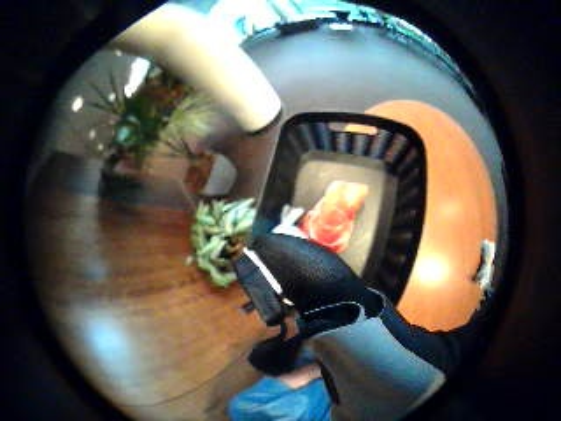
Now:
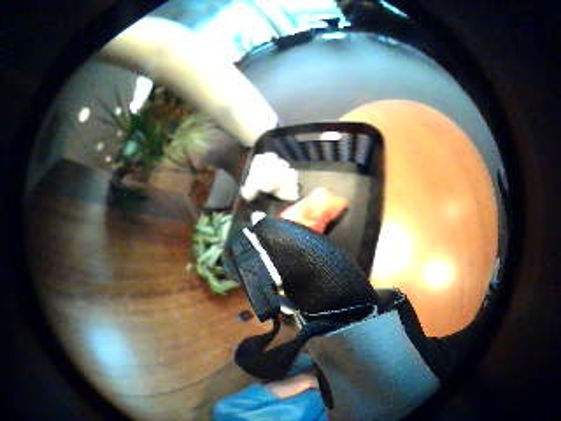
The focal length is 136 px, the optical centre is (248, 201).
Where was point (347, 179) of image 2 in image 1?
[375, 176]
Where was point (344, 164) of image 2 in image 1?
[371, 160]
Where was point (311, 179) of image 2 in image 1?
[333, 173]
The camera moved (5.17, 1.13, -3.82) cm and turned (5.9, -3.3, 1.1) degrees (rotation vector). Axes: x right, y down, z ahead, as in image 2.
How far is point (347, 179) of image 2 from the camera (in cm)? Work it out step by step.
Match in image 1: (375, 176)
Lens distortion: too large to triangulate
Estimated depth ≈ 23.8 cm
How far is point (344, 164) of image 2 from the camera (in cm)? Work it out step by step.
Match in image 1: (371, 160)
Lens distortion: too large to triangulate
Estimated depth ≈ 24.9 cm
